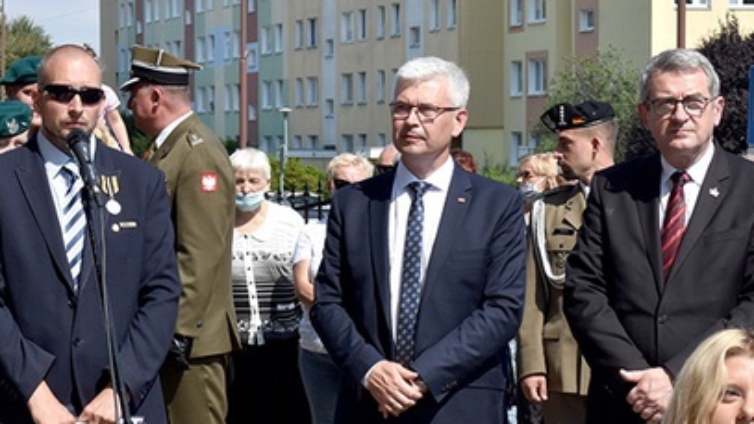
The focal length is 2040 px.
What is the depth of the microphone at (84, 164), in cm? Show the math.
Opposite edges: (79, 129), (90, 197)
True size parallel to the image plane ≈ 18.9 cm
Size in pixels = √((90 - 79)² + (197 - 129)²) = 69 px
Distance from the camera = focal length · true size / size in pixels = 2040 · 18.9 / 69 = 558.8 cm
